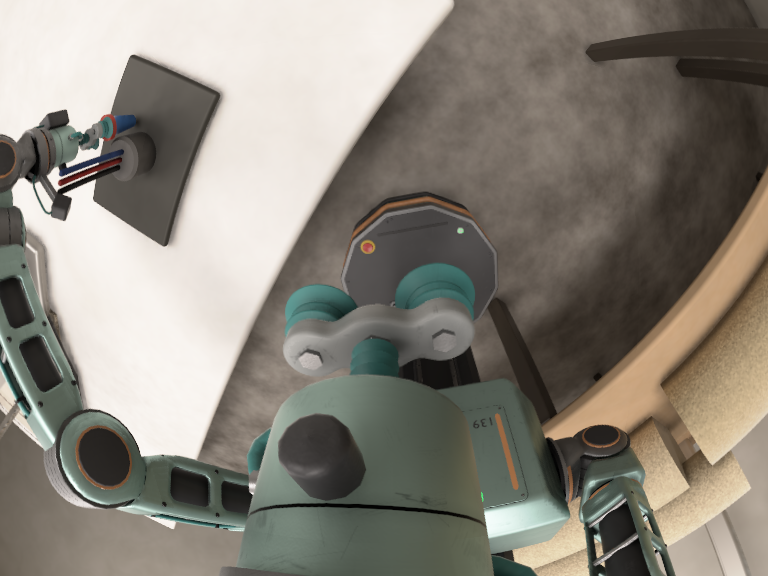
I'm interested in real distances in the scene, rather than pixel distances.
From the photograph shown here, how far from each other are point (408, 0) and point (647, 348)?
3.019 feet

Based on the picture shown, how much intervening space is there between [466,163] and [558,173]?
40.0 centimetres

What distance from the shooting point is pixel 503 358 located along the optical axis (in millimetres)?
1650

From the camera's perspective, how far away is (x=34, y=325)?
175 millimetres

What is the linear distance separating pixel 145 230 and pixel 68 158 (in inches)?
8.27

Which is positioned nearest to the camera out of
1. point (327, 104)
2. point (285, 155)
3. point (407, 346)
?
point (407, 346)

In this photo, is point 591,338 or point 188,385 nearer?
point 188,385

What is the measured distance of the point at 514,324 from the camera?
4.261ft

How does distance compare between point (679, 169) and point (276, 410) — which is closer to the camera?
point (679, 169)

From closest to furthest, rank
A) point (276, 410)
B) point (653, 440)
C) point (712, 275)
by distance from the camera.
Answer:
point (712, 275) < point (653, 440) < point (276, 410)

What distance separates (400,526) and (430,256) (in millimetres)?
1051

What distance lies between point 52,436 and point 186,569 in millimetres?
4661

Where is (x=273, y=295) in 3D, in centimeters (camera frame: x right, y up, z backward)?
(-51.7, -3.5, -146.1)

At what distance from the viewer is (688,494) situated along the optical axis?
1.771 ft

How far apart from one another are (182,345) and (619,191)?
1693 millimetres

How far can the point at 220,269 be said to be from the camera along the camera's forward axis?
0.51 m

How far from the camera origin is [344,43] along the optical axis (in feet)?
1.10

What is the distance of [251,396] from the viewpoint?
73.01 inches

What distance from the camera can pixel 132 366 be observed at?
2.154 feet

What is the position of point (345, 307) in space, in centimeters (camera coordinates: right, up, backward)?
(-1.5, -0.8, -13.0)

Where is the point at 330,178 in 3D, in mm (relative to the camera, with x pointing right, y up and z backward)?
(-76, 155, -439)

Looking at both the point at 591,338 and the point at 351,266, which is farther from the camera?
the point at 591,338

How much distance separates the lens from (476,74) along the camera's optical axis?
0.96 meters
